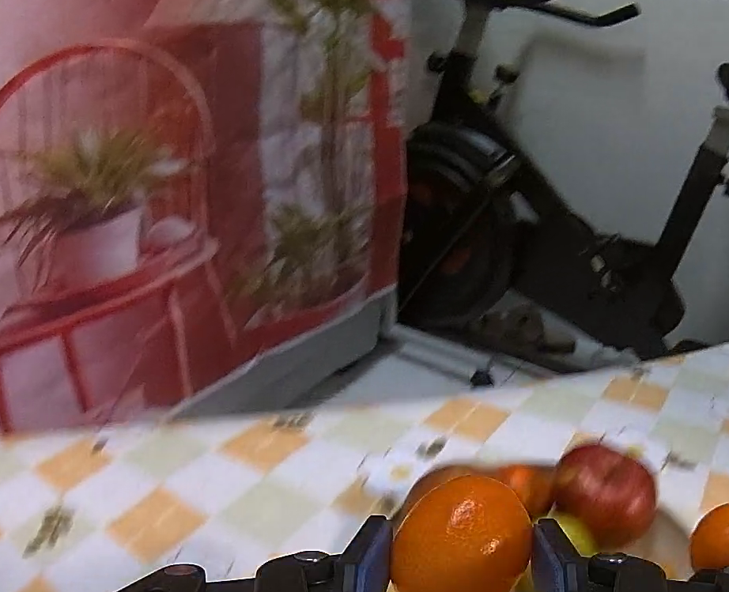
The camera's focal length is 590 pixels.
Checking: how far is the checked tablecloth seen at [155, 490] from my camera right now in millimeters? Estimated at 385 millimeters.
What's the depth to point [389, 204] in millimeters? It's roughly 1293 millimeters from the lens.
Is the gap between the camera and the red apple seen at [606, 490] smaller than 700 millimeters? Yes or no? Yes
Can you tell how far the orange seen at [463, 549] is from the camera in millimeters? I'd say 129 millimeters.
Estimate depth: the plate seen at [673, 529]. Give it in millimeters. Close to 295 millimeters.
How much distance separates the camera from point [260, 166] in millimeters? It's roughly 997 millimeters from the lens.
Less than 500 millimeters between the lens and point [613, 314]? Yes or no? No
